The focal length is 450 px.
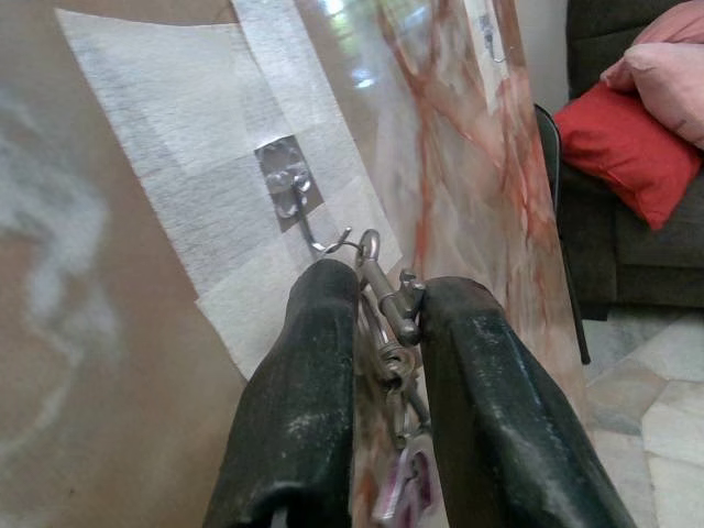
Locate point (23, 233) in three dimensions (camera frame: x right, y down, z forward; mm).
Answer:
(-57, -6, 76)

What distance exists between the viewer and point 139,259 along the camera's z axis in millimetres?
92

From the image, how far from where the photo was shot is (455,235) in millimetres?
246

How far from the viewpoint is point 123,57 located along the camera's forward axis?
0.093 metres

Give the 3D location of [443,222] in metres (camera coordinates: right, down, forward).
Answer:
(0.047, -0.023, 0.234)

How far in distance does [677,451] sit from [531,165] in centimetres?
81.4

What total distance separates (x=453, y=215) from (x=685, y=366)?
110.2 cm

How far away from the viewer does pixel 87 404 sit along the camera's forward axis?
82 millimetres

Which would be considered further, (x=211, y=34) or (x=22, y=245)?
(x=211, y=34)

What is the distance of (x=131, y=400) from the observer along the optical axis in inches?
3.48

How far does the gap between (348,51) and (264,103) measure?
0.059 meters

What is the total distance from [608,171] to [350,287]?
3.456 ft

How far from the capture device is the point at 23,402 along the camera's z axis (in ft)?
0.243

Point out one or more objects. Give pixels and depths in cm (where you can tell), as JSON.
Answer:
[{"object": "pink tag", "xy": [400, 484]}, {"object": "small metal hook", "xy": [318, 244], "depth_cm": 14.1}]

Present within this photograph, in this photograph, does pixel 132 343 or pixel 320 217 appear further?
pixel 320 217

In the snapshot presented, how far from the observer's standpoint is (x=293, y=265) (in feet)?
0.427

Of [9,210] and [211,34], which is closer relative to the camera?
[9,210]

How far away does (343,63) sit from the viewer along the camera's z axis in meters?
0.165
